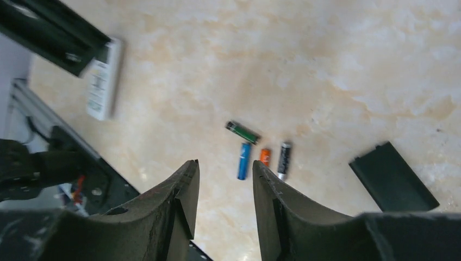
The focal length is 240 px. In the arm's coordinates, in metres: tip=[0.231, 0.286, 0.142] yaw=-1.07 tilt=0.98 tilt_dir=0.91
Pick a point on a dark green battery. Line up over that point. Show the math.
Dark green battery: pixel (234, 127)
Where the gripper would land: (280, 151)
Error right in the image ≈ -0.055 m
Error up in the image ≈ 0.025 m
Image right, in the arm's axes = (cos(yaw), sin(yaw)) = (cos(-1.07), sin(-1.07)) = (0.480, -0.877)
Image up, in the arm's axes = (-sin(yaw), cos(yaw)) = (0.877, 0.480)
Move = error right · image right + error up · image up = -0.055 · (0.480, -0.877) + 0.025 · (0.877, 0.480) = (-0.004, 0.060) m
New position = tip + move = (0.231, 0.286) + (-0.004, 0.060) = (0.227, 0.346) m
Distance to move = √((-0.004)² + 0.060²) = 0.060 m
Lined up to begin with (within 0.02 m)? 0.060 ≥ 0.02, so no
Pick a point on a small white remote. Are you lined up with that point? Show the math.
Small white remote: pixel (106, 62)
Where the gripper would land: (280, 151)
Error right in the image ≈ -0.264 m
Error up in the image ≈ 0.123 m
Image right, in the arm's axes = (cos(yaw), sin(yaw)) = (cos(-1.07), sin(-1.07)) = (0.480, -0.877)
Image up, in the arm's axes = (-sin(yaw), cos(yaw)) = (0.877, 0.480)
Move = error right · image right + error up · image up = -0.264 · (0.480, -0.877) + 0.123 · (0.877, 0.480) = (-0.019, 0.291) m
New position = tip + move = (0.231, 0.286) + (-0.019, 0.291) = (0.212, 0.577) m
Distance to move = √((-0.019)² + 0.291²) = 0.292 m
Lined up (within 0.02 m)? 0.292 ≥ 0.02, so no
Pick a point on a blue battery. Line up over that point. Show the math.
Blue battery: pixel (245, 146)
Where the gripper would land: (280, 151)
Error right in the image ≈ -0.041 m
Error up in the image ≈ 0.004 m
Image right, in the arm's axes = (cos(yaw), sin(yaw)) = (cos(-1.07), sin(-1.07)) = (0.480, -0.877)
Image up, in the arm's axes = (-sin(yaw), cos(yaw)) = (0.877, 0.480)
Move = error right · image right + error up · image up = -0.041 · (0.480, -0.877) + 0.004 · (0.877, 0.480) = (-0.016, 0.038) m
New position = tip + move = (0.231, 0.286) + (-0.016, 0.038) = (0.215, 0.324) m
Distance to move = √((-0.016)² + 0.038²) = 0.041 m
Lined up to begin with (within 0.02 m)? 0.041 ≥ 0.02, so no
